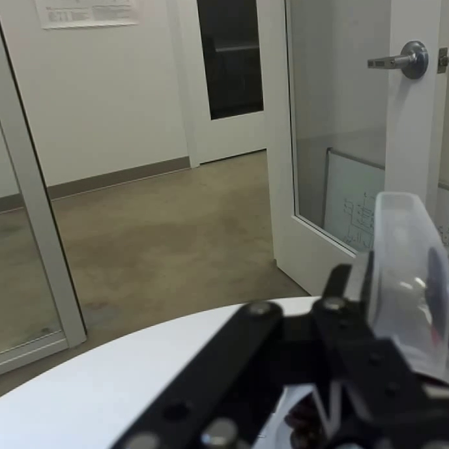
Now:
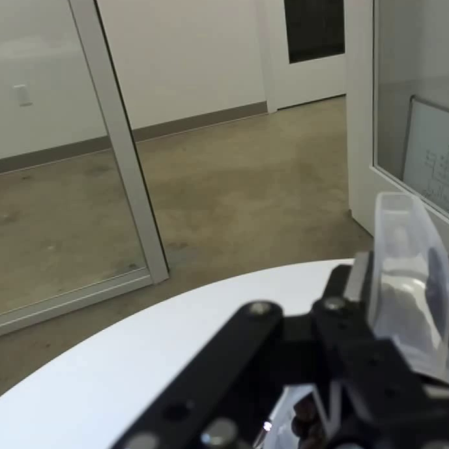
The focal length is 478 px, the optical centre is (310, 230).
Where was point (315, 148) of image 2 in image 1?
[239, 201]
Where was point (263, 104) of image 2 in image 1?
[185, 159]
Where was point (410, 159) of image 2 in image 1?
[330, 208]
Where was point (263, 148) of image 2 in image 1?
[186, 203]
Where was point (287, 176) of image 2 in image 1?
[211, 230]
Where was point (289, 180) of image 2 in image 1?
[214, 233]
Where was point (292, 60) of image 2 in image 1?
[213, 117]
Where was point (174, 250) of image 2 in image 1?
[93, 310]
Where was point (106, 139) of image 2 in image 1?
[18, 198]
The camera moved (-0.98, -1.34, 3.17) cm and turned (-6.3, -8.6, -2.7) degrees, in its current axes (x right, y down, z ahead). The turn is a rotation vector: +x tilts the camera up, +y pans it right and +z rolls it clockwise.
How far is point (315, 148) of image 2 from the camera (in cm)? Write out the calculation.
In image 1: (239, 201)
Lens distortion: small
Without the rotation = (239, 201) rotated by (6.3, 8.6, 2.7) degrees = (314, 147)
Shift in x = 314 - 315 = -1 px, too small to triangulate
Estimated depth ≈ 261.8 cm
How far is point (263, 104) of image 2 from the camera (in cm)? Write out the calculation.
In image 1: (185, 159)
Lens distortion: small
Without the rotation = (185, 159) rotated by (6.3, 8.6, 2.7) degrees = (262, 103)
Shift in x = 262 - 263 = -1 px, too small to triangulate
Estimated depth ≈ 323.0 cm
